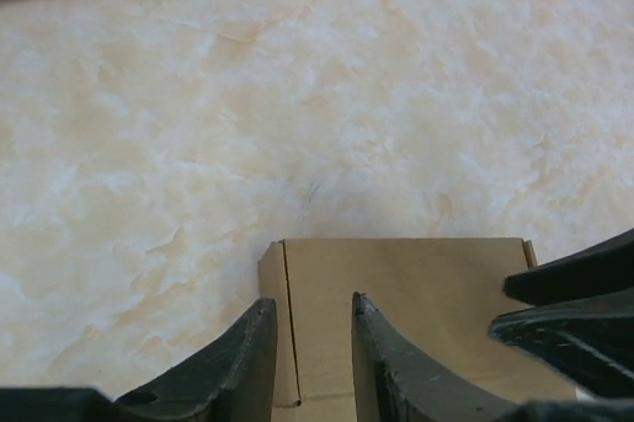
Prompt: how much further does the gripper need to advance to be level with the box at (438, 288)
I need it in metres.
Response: About 0.092 m

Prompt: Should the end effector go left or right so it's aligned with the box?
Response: Right

